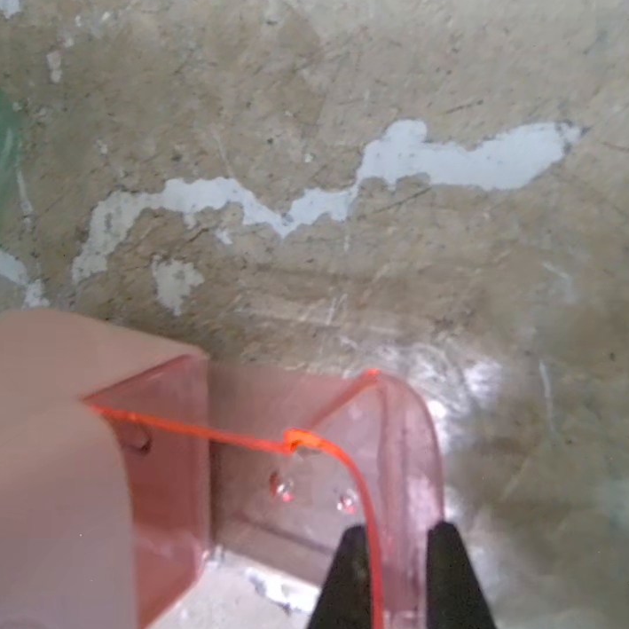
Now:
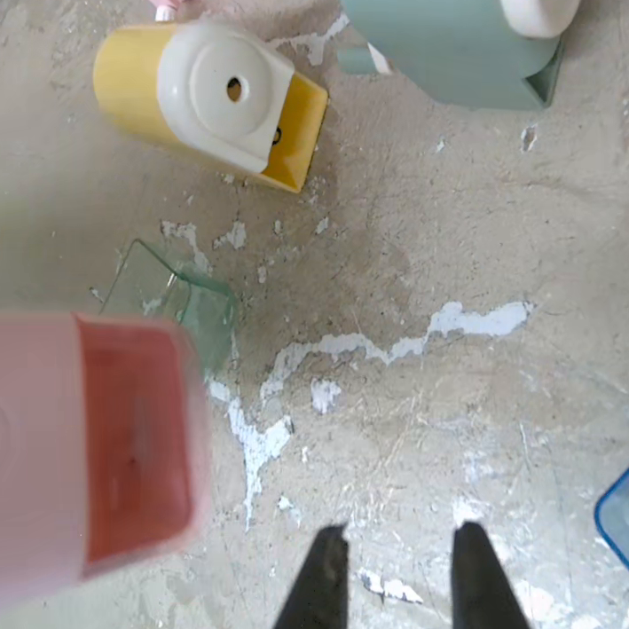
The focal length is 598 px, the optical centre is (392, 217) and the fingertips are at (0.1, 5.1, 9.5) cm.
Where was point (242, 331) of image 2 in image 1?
[33, 169]
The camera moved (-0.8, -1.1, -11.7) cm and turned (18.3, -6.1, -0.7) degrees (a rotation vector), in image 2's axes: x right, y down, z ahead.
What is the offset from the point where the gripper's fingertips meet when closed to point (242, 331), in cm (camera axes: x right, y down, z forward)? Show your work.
Match in image 1: (33, 169)
Lens distortion: small
Without the rotation = (33, 169) rotated by (-18.3, 6.1, 0.7) degrees = (107, 356)
Shift in x = 107 − 242 = -135 px
Pixels from centre = 107 − 392 = -285 px
Depth = (focal length × move right − pixels from centre × move ahead) / shift = (598 × (-0.8) − (-285) × (-11.7)) / (-135) = (-478.4 − 3334.5) / (-135) = -3812.9 / (-135) = 28.2 cm
Right of the camera ≈ -7.1 cm
Down from the camera ≈ 5.0 cm
Offset = (right, down, depth) − fingertips = (-7.1, 5.0, 28.2) − (0.1, 5.1, 9.5) = (-7.2, -0.1, 18.7) cm
Between the fingers? no
